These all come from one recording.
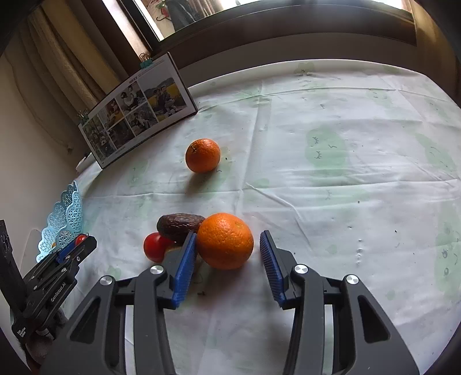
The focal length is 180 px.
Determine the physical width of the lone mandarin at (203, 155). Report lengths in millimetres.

39 mm

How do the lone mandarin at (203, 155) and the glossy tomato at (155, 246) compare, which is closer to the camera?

the glossy tomato

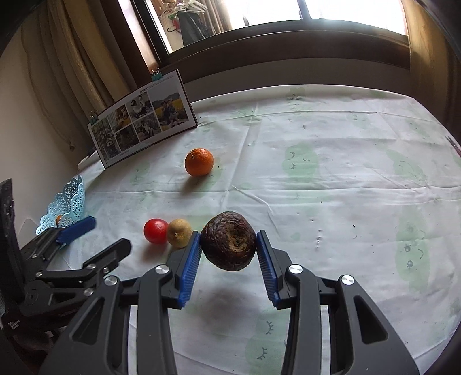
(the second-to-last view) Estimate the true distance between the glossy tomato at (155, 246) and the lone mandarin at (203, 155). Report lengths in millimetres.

100 mm

